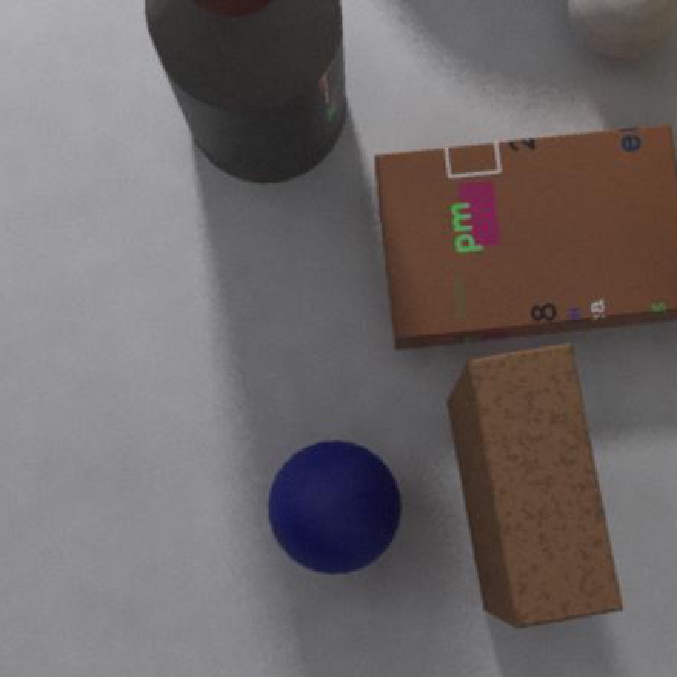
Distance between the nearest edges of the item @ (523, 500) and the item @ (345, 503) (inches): 0.9 inches
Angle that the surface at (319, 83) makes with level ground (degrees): 90 degrees
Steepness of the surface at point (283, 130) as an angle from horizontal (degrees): 90 degrees
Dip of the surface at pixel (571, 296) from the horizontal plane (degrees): 0 degrees
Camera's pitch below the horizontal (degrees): 81 degrees
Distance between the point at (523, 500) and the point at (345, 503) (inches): 2.9 inches
